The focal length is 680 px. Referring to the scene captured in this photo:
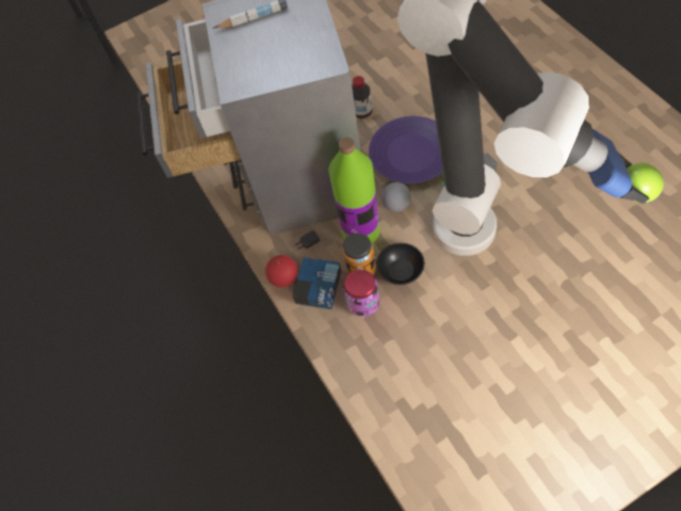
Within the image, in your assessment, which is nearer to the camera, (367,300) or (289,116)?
(289,116)

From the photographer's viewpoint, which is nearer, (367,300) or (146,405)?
(367,300)

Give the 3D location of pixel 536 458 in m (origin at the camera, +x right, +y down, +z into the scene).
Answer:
(0.365, 0.377, 1.266)

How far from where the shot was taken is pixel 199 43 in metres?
1.402

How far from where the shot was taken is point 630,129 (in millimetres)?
1620

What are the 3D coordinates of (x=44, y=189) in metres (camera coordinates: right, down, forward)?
(-1.104, -0.247, 2.535)

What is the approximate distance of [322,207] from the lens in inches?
60.54

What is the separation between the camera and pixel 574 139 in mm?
1001

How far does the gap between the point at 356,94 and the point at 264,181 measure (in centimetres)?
39.9

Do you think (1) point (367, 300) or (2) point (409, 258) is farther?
(2) point (409, 258)

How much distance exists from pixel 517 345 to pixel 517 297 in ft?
0.358

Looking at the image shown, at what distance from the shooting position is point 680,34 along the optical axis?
2561mm

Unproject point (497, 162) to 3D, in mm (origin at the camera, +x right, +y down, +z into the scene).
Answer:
(363, -215, 1574)

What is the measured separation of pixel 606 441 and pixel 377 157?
2.646ft

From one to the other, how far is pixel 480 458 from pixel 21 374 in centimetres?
154.7

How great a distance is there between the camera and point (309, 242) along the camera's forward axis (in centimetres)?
153.9

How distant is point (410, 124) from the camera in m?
1.688

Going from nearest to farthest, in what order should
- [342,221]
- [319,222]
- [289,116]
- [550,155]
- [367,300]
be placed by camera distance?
[550,155]
[289,116]
[367,300]
[342,221]
[319,222]

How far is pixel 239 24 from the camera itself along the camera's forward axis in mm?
1303

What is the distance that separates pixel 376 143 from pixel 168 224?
3.321 feet

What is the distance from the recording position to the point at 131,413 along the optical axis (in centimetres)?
204.9

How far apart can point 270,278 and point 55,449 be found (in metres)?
1.027

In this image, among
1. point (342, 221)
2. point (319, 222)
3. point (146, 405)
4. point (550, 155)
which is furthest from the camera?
point (146, 405)
